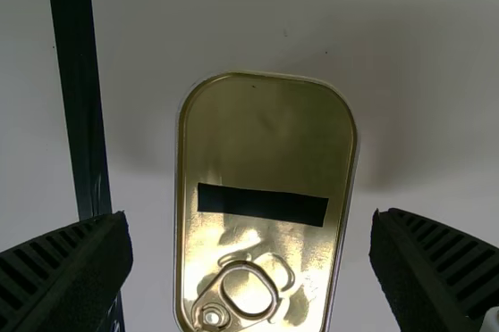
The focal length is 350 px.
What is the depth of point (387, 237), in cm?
10.3
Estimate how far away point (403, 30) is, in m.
0.140
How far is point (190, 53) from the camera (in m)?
0.151
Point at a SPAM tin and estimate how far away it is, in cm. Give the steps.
Position in the image: (265, 144)
Opposite edges: (174, 209), (345, 226)
Apparent span = √((345 - 174)² + (226 - 209)²) = 172 px
True span ≈ 5.9 cm
Distance = focal length · true span / apparent span = 350 · 5.9 / 172 = 12.0 cm
